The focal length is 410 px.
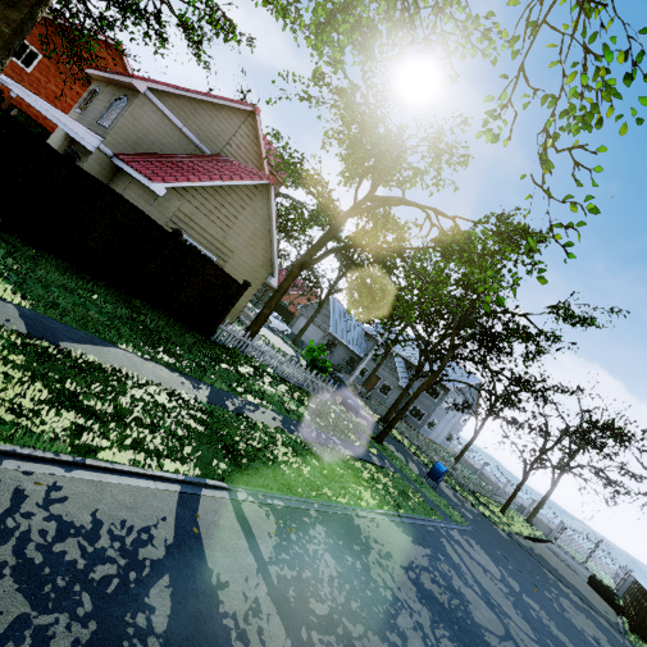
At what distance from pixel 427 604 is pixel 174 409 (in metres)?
6.11

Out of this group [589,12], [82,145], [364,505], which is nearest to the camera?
[589,12]

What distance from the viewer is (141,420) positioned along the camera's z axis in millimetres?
6651

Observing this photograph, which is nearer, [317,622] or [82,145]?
[317,622]

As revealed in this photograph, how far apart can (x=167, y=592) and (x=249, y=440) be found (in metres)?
5.09

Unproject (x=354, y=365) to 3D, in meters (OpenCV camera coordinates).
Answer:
(4.05, 5.50, 51.24)

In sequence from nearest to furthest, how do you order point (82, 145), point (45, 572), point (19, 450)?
point (45, 572), point (19, 450), point (82, 145)

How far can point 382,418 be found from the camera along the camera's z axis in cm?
3218

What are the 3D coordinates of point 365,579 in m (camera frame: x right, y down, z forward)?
(0.75, 4.49, 6.83)

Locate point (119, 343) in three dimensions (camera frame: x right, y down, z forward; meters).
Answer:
(-4.26, 0.48, 9.03)

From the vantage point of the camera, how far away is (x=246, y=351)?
16.3 meters

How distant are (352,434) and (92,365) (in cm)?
1263

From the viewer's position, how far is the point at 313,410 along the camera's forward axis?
1661 cm

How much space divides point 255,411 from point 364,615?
627cm

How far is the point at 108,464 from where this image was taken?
5.26 metres

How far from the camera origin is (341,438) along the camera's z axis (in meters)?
15.6

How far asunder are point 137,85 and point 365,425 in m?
19.4

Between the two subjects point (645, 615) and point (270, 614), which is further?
point (645, 615)

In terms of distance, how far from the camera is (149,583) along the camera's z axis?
3.99 metres

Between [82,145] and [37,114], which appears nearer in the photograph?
[82,145]

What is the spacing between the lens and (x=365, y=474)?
42.9 ft

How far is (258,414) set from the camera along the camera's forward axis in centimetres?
1119

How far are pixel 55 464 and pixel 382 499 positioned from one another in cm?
922
